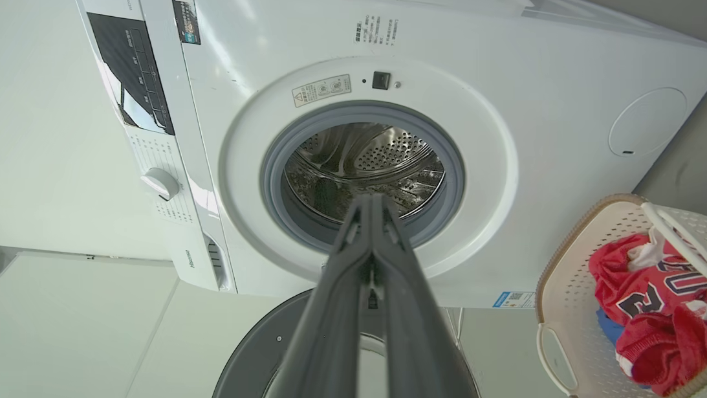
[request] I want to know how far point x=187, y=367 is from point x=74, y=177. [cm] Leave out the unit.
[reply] 82.7
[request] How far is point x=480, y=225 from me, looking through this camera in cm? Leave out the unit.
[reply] 57.7
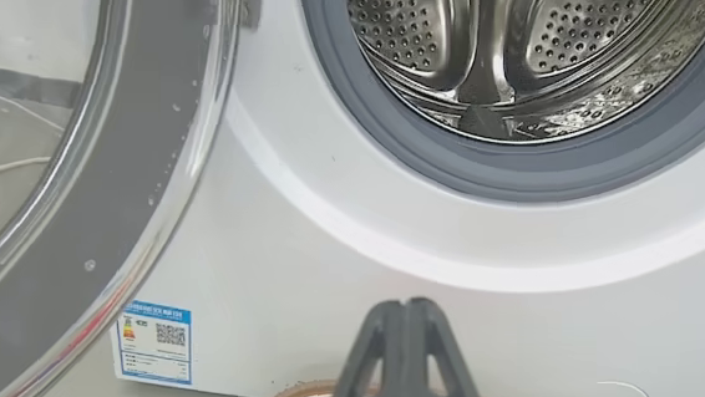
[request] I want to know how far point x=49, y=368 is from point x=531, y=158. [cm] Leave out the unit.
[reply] 35.8
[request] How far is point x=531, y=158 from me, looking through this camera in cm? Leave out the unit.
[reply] 48.5
